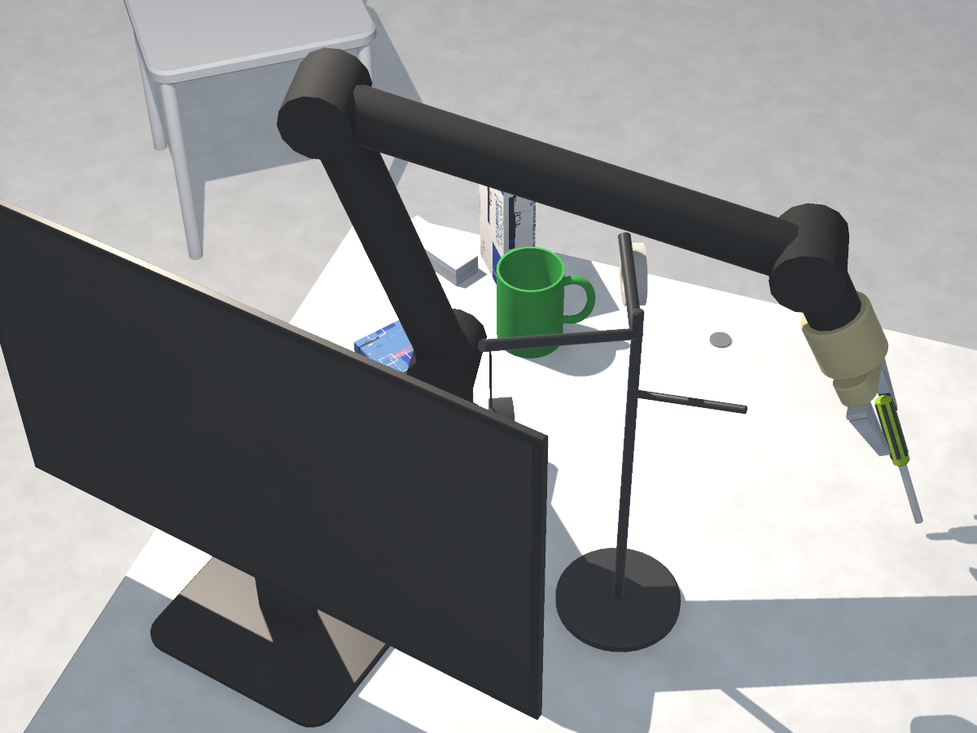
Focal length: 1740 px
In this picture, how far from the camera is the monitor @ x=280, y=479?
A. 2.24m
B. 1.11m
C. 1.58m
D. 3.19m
C
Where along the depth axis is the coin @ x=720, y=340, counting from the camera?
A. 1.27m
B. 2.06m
B
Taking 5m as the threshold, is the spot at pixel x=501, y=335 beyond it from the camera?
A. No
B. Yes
A
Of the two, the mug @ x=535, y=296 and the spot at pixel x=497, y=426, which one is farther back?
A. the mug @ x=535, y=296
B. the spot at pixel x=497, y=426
A
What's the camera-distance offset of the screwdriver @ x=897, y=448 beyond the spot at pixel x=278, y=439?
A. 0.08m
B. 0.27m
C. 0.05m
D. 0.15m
B
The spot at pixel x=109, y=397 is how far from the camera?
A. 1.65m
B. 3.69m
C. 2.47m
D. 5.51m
A
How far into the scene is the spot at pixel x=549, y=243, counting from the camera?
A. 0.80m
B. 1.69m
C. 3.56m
C
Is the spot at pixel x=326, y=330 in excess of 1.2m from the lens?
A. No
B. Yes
B
